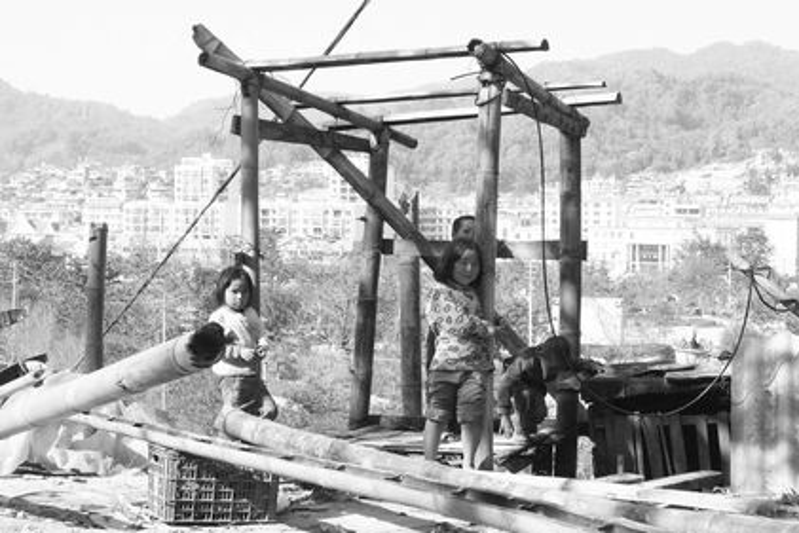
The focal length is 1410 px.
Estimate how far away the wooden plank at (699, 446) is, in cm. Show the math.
Opposite edges: (694, 416), (701, 470)
True size ≈ 32.3 cm
Apparent size = √((701 − 694)² + (470 − 416)²) = 54 px
Distance from the camera = focal length × true size / apparent size = 1410 × 32.3 / 54 = 843.4 cm
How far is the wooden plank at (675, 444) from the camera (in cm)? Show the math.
Opposite edges: (674, 415), (680, 473)
True size ≈ 34.9 cm
Apparent size = √((680 − 674)² + (473 − 415)²) = 58 px
Distance from the camera = focal length × true size / apparent size = 1410 × 34.9 / 58 = 848.4 cm
